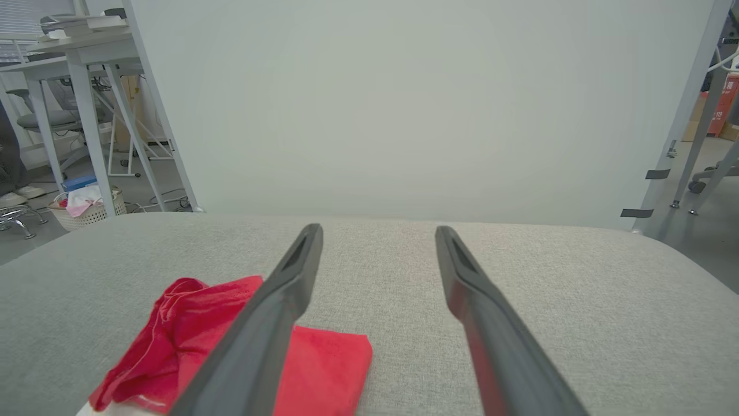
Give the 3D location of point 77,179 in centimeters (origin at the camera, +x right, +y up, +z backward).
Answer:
(-160.3, 15.1, -150.0)

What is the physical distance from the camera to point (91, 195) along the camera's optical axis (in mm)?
1377

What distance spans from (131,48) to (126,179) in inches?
69.96

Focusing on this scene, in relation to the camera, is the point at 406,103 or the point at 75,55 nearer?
the point at 406,103

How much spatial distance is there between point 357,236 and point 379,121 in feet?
1.078

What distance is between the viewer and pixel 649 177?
1.940 ft

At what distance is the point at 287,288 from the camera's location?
0.259 feet

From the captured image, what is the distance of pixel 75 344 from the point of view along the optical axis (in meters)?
0.275

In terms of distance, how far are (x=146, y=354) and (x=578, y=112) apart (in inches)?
29.85

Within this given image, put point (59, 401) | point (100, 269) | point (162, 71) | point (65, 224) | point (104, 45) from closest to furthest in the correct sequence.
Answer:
point (59, 401) → point (100, 269) → point (162, 71) → point (104, 45) → point (65, 224)

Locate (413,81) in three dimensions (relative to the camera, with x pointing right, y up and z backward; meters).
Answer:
(0.097, 0.268, -0.602)

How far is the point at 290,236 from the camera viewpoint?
0.444 meters

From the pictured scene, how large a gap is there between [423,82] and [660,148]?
20.11 inches

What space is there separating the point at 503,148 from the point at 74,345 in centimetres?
74.8

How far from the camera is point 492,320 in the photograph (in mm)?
68

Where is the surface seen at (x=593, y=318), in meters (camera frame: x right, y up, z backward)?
(0.223, -0.110, -0.273)

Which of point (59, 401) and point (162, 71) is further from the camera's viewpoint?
point (162, 71)

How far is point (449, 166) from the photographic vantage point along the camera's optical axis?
0.666 m

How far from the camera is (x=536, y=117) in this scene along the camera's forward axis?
58.4cm

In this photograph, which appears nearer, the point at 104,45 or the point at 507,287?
the point at 507,287

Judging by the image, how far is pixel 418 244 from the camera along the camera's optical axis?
1.336 feet

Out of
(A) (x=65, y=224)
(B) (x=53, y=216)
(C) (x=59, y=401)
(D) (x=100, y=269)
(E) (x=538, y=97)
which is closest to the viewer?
(C) (x=59, y=401)

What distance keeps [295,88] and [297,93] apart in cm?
1.2
